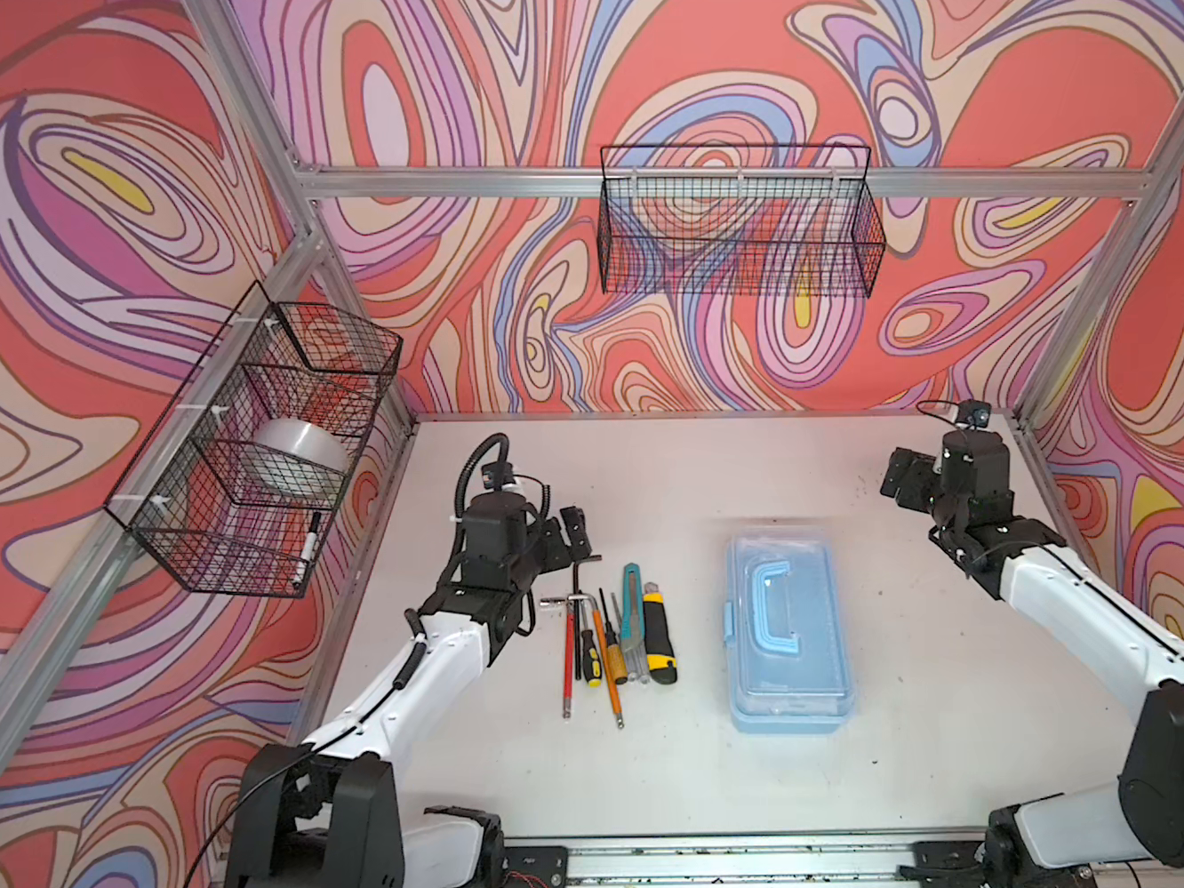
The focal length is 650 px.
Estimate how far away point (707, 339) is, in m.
1.16
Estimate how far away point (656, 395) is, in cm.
125.1
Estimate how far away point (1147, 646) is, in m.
0.49
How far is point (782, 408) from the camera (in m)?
1.28
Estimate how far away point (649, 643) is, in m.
0.93
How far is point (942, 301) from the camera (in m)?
1.11
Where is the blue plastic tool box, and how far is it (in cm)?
(787, 643), 81.1 cm
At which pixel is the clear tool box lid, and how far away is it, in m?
(786, 634), 0.815 m
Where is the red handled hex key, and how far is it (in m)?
(569, 632), 0.941 m
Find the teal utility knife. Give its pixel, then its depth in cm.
(633, 589), 98.4 cm
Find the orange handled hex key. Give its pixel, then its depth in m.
(594, 609), 0.971 m
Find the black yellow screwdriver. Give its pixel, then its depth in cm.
(591, 660), 90.2 cm
